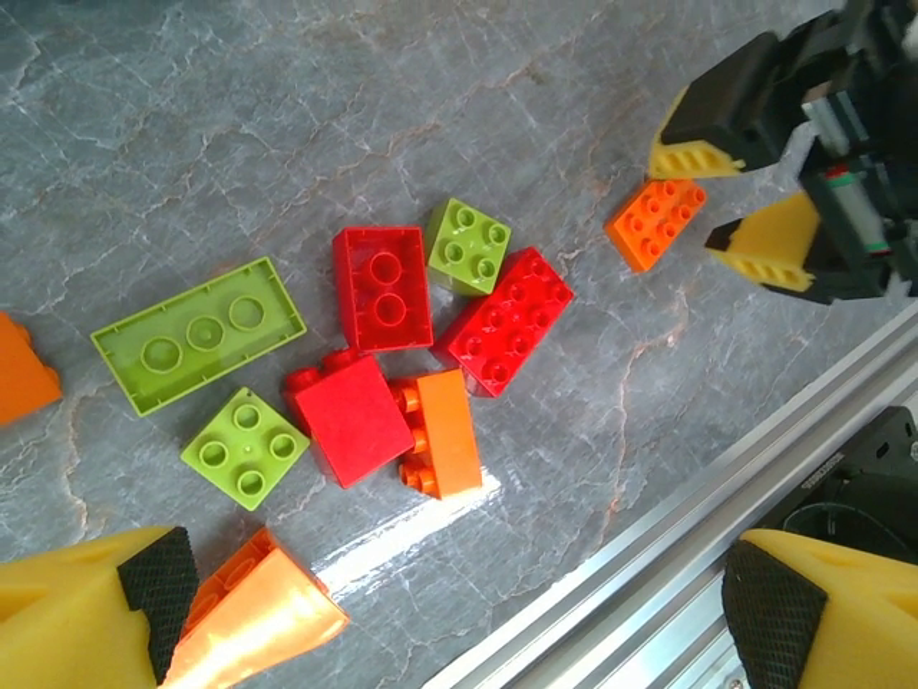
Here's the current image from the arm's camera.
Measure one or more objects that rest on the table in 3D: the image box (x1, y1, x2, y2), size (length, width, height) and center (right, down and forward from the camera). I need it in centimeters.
orange toy brick: [392, 369, 482, 500]; [4.6, 2.6, 3.2]; [-1.3, 3.5, 22.9] cm
red toy brick: [333, 227, 433, 352]; [4.8, 3.4, 2.3]; [-3.3, -2.1, 22.7] cm

